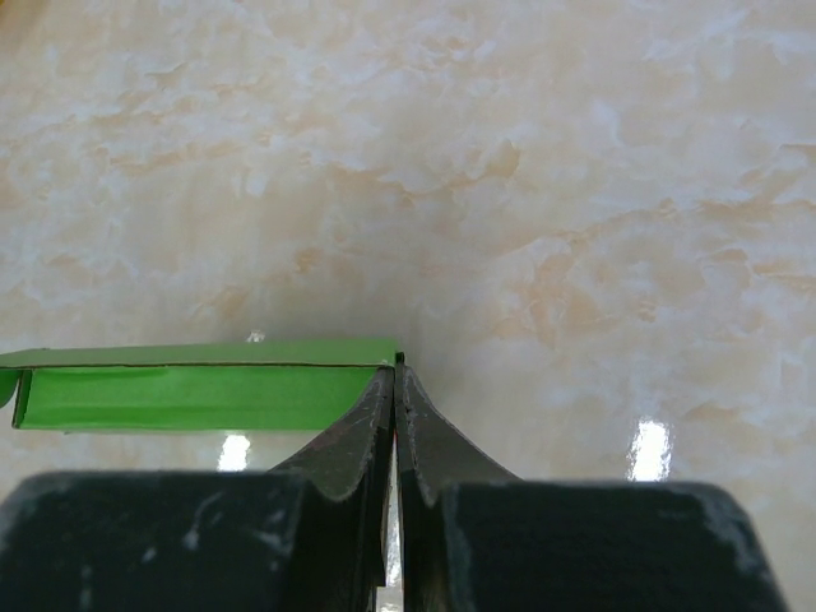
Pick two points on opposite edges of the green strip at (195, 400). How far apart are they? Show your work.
Real span ≈ 2.0 cm
Edges: (195, 366), (195, 429)
Span in the image = 429 - 366 = 63 px
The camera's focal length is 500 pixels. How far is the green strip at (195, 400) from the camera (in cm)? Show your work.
Distance from the camera = focal length × real span / span in the image = 500 × 2.0 / 63 = 15.9 cm
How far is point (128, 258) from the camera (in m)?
0.285
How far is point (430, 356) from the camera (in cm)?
23.9
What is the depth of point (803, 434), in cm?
20.2
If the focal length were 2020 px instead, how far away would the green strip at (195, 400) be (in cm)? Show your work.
Distance from the camera = focal length × real span / span in the image = 2020 × 2.0 / 63 = 64.1 cm
